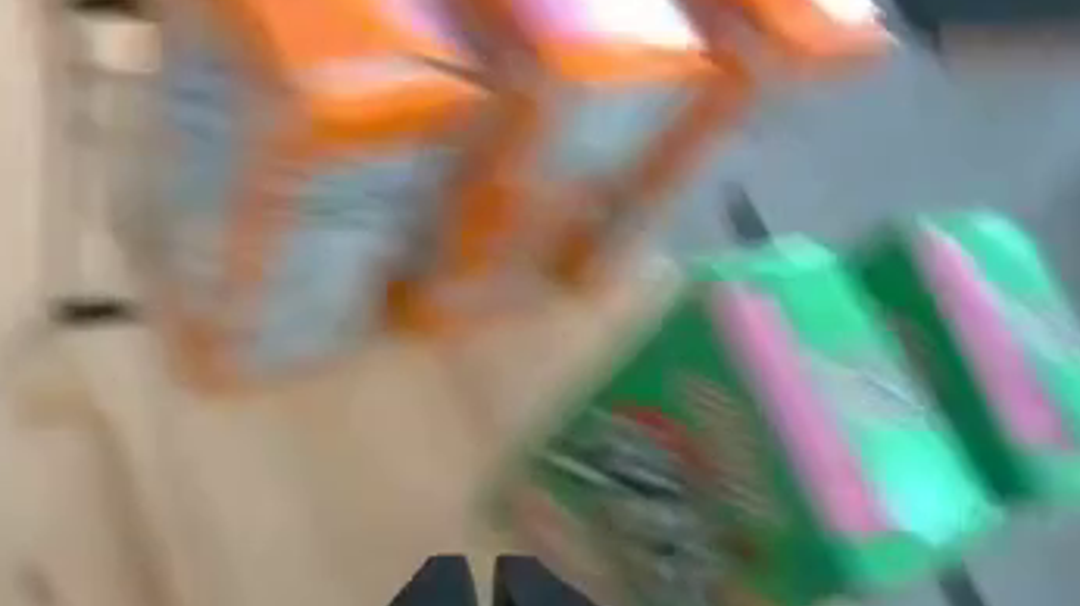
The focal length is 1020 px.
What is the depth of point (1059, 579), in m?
1.726
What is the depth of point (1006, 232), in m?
0.239
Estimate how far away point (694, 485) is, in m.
0.220
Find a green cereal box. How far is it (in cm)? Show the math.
Position in the image: (741, 488)
Endpoints: (638, 338), (811, 605)
Span in pixels = √((811 - 638)² + (605 - 338)²) = 318 px
True span ≈ 6.7 cm
Distance = focal length · true span / span in pixels = 1020 · 6.7 / 318 = 21.5 cm
